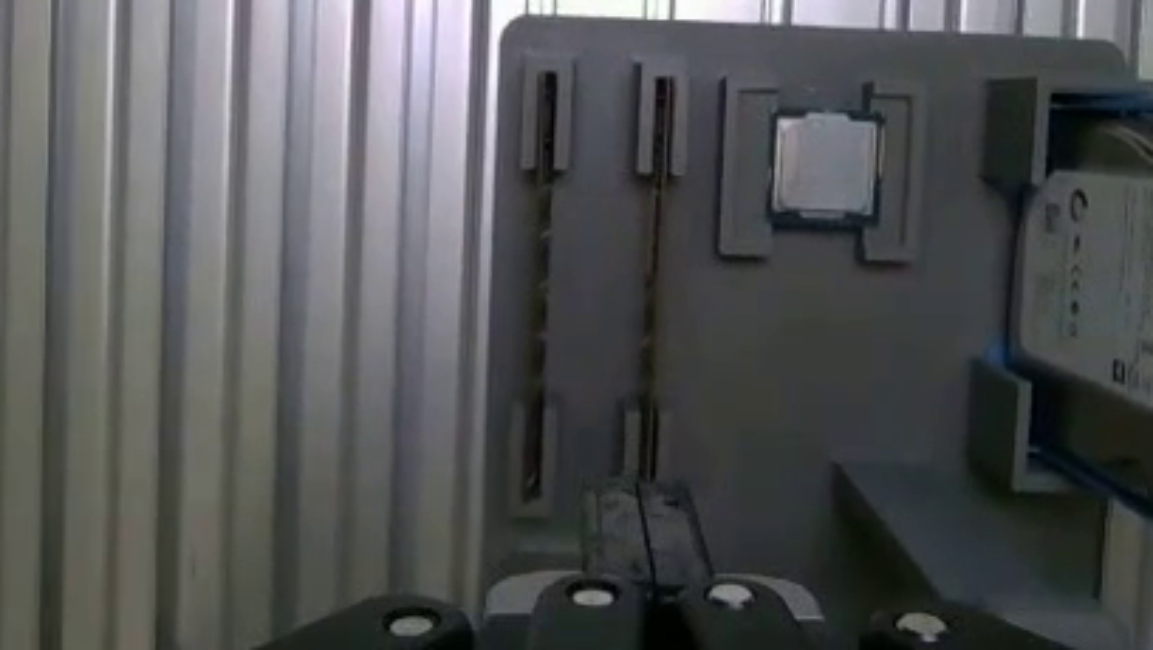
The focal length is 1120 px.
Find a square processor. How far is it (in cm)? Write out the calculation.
Location: (826, 165)
Edges: (772, 163), (877, 170)
Size in pixels = √((877 − 772)² + (170 − 163)²) = 105 px
True size ≈ 3.3 cm
Depth = focal length × true size ÷ size in pixels = 1120 × 3.3 ÷ 105 = 35.2 cm
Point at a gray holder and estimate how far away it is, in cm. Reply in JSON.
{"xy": [922, 326], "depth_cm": 36.9}
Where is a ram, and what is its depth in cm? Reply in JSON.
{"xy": [654, 300], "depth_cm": 36.4}
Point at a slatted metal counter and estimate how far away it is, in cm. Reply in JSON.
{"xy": [159, 187], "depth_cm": 37.1}
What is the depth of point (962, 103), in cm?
36.5
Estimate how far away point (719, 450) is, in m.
0.37
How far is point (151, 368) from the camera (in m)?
0.37
